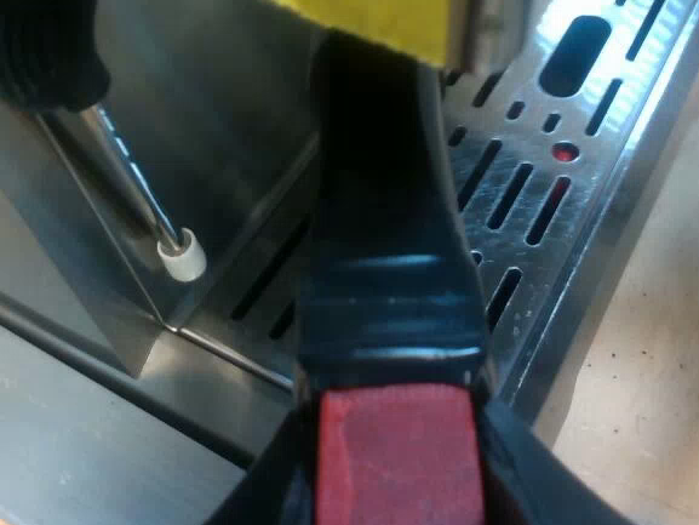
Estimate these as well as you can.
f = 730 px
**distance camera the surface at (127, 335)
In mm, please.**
About 254 millimeters.

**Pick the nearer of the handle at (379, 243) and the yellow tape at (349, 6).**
The yellow tape.

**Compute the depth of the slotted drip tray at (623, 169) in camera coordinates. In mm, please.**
About 299 millimeters.

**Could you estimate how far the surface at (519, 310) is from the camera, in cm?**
About 26.2 centimeters.

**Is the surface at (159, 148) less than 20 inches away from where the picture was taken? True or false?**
True.

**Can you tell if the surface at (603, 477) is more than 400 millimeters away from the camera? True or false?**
False.

